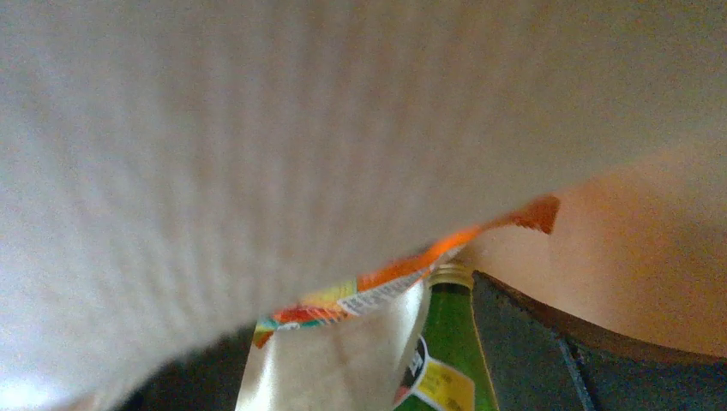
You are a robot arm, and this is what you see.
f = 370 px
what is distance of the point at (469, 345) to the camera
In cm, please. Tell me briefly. The point at (469, 345) sits 14.5cm from the camera.
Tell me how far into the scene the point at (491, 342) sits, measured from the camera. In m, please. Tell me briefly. Along the camera's viewing axis, the point at (491, 342) is 0.116m out.
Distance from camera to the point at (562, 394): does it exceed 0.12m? nope
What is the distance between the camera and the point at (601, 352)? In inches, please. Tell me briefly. The point at (601, 352) is at a depth of 2.5in.
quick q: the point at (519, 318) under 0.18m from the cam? yep
